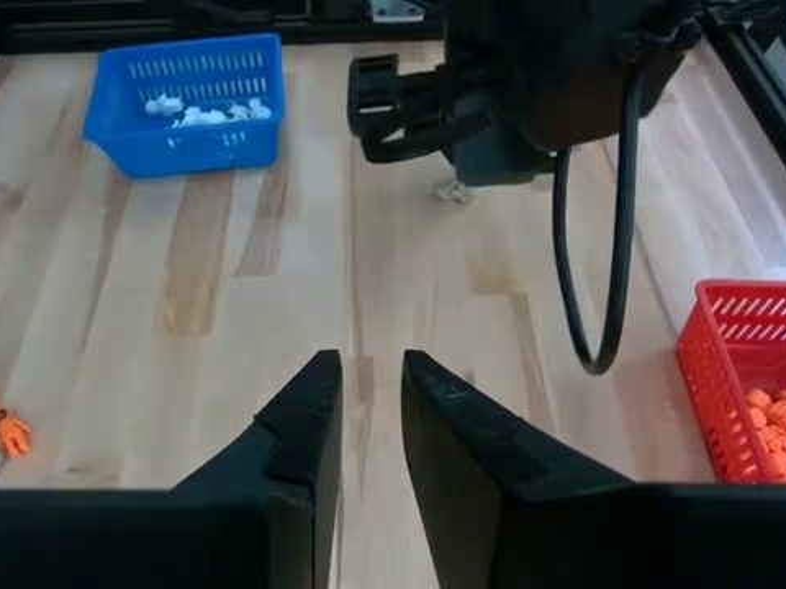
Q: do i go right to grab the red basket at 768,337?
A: yes
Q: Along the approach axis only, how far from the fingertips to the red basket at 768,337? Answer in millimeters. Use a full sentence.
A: Projected onto the approach axis, the distance from the fingertips to the red basket at 768,337 comes to 210 mm.
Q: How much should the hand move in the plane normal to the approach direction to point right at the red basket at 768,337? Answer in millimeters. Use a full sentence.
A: The sideways and vertical offset from the gripper's axis to the red basket at 768,337 is 268 mm right and 90 mm down.
